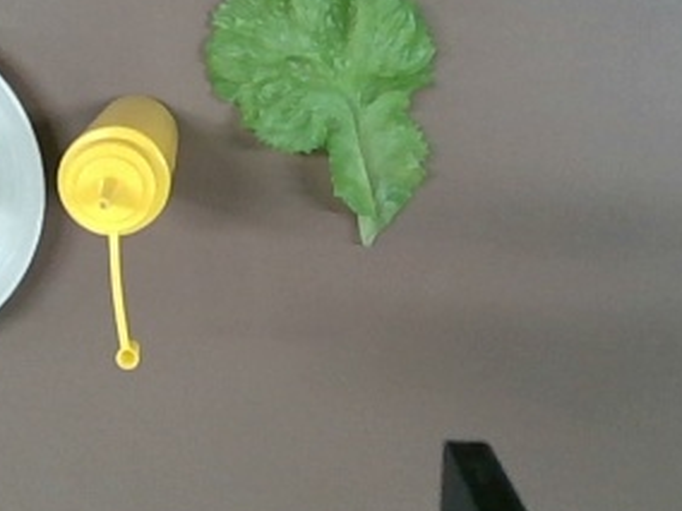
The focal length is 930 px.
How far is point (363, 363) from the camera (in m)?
0.55
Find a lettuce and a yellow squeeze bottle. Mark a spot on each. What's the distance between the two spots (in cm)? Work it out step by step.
Lettuce: pixel (320, 53), depth ≈ 51.2 cm
Yellow squeeze bottle: pixel (118, 166), depth ≈ 38.2 cm
Offset across the image ≈ 10.9 cm
Depth offset = 51.2 - 38.2 = 13.0 cm
Total distance = √(offset across the image² + depth offset²) = √(10.9² + 13.0²) = 17.0 cm
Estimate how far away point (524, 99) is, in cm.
53.1
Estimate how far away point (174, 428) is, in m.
0.56
